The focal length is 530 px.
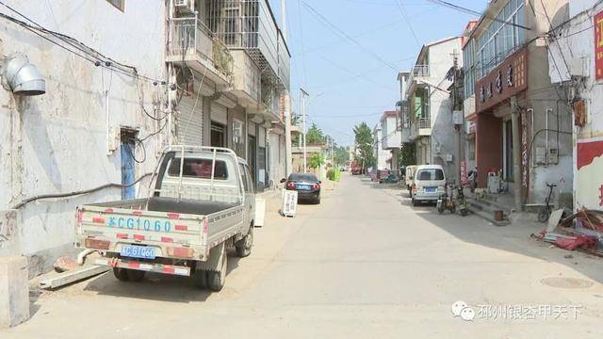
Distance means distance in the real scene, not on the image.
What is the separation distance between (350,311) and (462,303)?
60.6 inches

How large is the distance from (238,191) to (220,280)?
2618 millimetres

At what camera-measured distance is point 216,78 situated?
59.1 feet

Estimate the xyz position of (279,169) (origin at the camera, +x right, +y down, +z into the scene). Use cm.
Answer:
(-186, 4, 4462)

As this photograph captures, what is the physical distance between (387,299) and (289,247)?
538 centimetres

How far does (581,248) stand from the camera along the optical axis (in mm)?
11328

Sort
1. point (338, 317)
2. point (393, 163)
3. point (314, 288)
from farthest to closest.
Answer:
1. point (393, 163)
2. point (314, 288)
3. point (338, 317)

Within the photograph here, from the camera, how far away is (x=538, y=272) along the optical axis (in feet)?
29.9

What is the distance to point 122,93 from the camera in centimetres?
1197

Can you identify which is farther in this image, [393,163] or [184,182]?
[393,163]

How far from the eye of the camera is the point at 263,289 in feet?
26.1

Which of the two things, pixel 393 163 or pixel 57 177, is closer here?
pixel 57 177

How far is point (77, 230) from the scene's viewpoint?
711 cm

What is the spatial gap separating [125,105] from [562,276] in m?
9.57

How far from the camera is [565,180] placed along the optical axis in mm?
16766

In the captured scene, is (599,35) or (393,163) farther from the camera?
(393,163)

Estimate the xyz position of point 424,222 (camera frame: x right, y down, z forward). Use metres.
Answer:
(4.16, 1.80, 17.94)

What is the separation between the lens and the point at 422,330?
5840mm

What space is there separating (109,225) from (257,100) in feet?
57.9

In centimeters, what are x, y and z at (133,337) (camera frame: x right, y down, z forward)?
(-174, 174, 550)

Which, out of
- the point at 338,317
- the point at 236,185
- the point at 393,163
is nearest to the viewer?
the point at 338,317

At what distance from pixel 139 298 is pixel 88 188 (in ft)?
13.0

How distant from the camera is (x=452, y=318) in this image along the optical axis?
6293 millimetres
